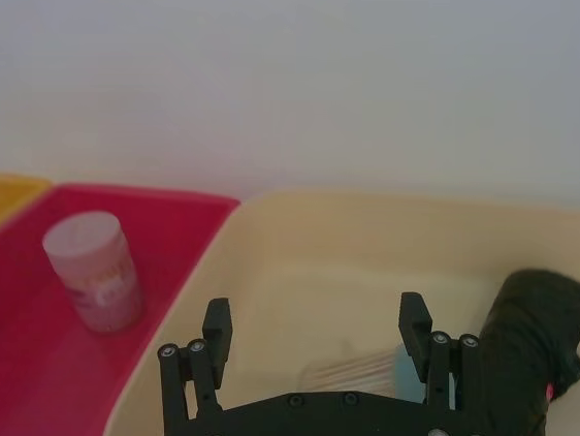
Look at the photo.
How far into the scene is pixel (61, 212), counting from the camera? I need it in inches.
14
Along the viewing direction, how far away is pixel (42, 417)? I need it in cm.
26
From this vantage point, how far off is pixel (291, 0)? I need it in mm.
303
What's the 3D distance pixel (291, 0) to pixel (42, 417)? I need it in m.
0.33
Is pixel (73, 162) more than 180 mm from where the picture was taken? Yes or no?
yes
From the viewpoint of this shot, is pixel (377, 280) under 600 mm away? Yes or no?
yes
